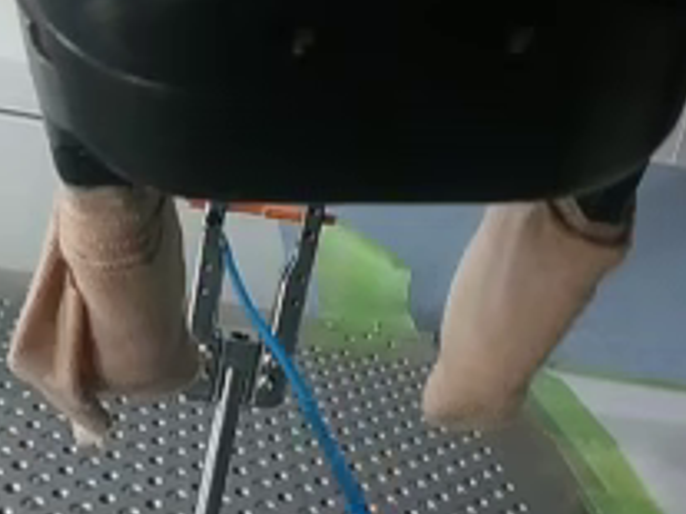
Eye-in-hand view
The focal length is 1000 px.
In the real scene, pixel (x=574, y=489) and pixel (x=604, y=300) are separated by 14 inches, point to point.
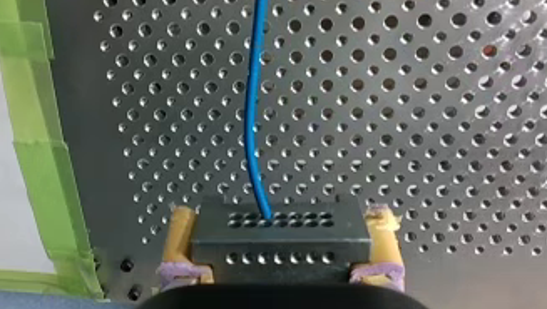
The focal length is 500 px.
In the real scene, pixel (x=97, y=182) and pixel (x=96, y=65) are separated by 4 inches, point to point.
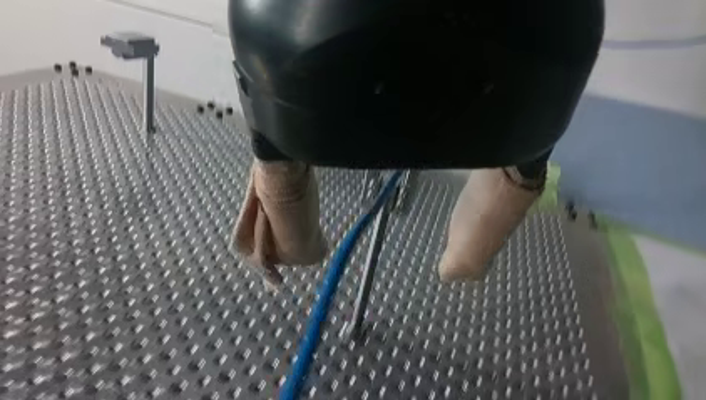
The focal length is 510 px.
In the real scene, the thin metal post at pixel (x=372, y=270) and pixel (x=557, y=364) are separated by 7 inches, point to point.
